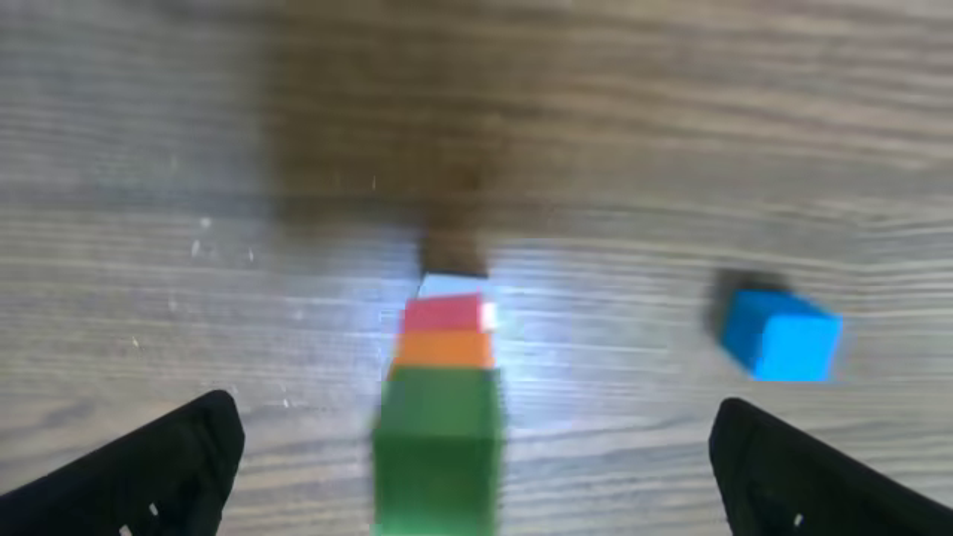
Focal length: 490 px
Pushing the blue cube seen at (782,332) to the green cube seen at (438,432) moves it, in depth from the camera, closer
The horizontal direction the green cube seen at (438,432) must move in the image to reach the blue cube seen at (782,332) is right.
